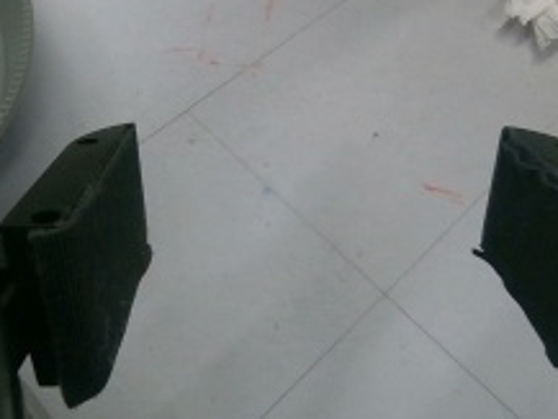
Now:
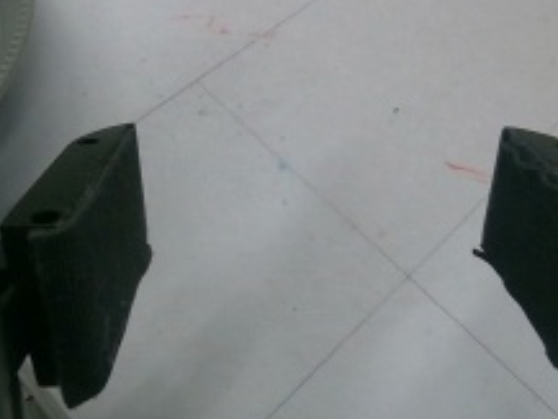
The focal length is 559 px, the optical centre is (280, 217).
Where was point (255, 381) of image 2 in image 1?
[239, 395]
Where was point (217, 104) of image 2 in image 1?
[206, 132]
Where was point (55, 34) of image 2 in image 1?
[55, 69]
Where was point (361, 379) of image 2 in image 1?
[339, 392]
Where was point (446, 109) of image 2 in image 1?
[423, 133]
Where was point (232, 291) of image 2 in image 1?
[218, 310]
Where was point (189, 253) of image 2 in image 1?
[178, 274]
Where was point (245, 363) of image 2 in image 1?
[229, 378]
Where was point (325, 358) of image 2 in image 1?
[305, 373]
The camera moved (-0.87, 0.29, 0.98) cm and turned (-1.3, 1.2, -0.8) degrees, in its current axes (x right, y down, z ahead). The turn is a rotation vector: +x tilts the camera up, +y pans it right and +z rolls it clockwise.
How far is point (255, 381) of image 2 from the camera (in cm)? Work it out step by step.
Match in image 1: (239, 395)
Lens distortion: small
Corrected for the turn = (239, 395) rotated by (1.3, -1.2, 0.8) degrees = (225, 381)
Shift in x = 225 - 255 = -30 px
Pixels from centre = 225 - 280 = -55 px
Depth = (focal length * move right - pixels from centre * move ahead) / shift = (559 * (-0.87) - (-55) * 0.98) / (-30) = (-486.33 - (-53.9)) / (-30) = -432.43 / (-30) = 14.4 cm
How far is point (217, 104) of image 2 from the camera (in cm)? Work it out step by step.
Match in image 1: (206, 132)
Lens distortion: small
Corrected for the turn = (206, 132) rotated by (1.3, -1.2, 0.8) degrees = (195, 118)
Shift in x = 195 - 217 = -22 px
Pixels from centre = 195 - 280 = -85 px
Depth = (focal length * move right - pixels from centre * move ahead) / shift = (559 * (-0.87) - (-85) * 0.98) / (-22) = (-486.33 - (-83.3)) / (-22) = -403.03 / (-22) = 18.3 cm
